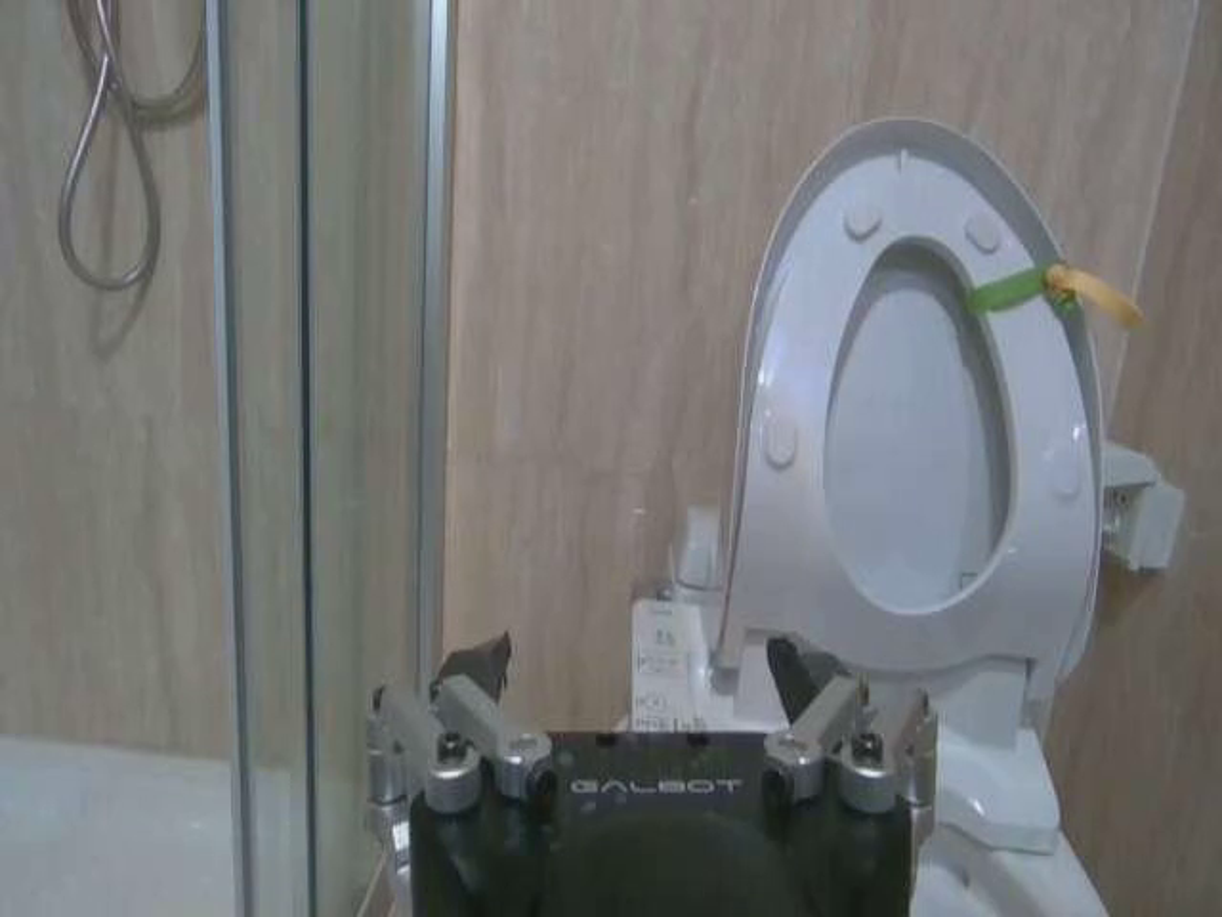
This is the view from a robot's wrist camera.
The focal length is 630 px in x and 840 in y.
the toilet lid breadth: 0.38 metres
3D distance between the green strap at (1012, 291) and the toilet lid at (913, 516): 0.21 metres
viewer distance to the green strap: 0.66 metres
